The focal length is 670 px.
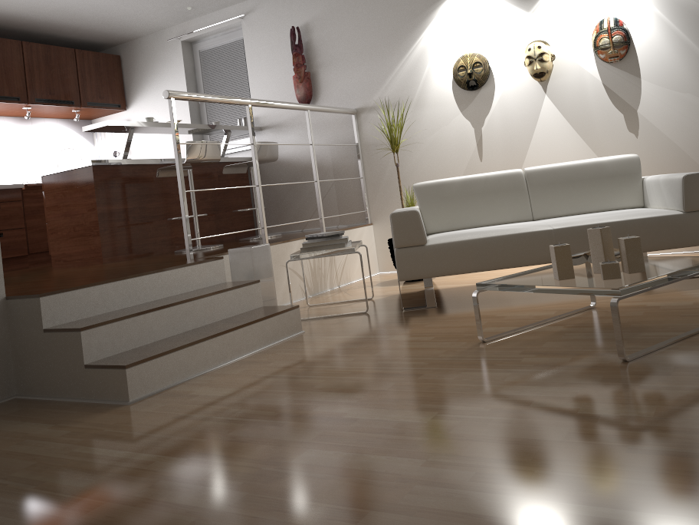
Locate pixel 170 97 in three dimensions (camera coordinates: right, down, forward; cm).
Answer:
(-110, -101, 400)

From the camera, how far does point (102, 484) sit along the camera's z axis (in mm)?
1919

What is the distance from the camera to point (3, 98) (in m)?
6.18

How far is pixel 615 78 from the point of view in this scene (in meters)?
4.84

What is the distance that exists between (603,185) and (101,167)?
363cm

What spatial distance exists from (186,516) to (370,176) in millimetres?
4580

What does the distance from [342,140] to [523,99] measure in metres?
1.70

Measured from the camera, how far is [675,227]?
3.67m

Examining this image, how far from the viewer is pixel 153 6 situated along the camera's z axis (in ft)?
20.4

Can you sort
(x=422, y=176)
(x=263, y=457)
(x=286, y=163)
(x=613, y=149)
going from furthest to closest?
(x=286, y=163)
(x=422, y=176)
(x=613, y=149)
(x=263, y=457)

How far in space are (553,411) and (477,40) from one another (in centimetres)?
399

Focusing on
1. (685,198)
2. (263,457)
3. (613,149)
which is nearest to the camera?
(263,457)

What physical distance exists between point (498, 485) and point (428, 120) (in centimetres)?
438

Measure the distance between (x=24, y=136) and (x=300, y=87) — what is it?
125 inches

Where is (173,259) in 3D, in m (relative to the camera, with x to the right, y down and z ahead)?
(-1.15, -0.03, 4.43)

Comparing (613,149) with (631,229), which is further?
(613,149)

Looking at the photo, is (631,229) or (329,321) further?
(329,321)

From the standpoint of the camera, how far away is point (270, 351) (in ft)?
11.0

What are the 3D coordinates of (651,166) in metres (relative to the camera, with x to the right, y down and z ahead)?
(2.17, -0.69, 4.82)

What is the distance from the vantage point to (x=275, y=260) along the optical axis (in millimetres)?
4803

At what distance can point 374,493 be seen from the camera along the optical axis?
1643 millimetres

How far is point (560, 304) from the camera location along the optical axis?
3.58 m

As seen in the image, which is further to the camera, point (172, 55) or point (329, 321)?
point (172, 55)
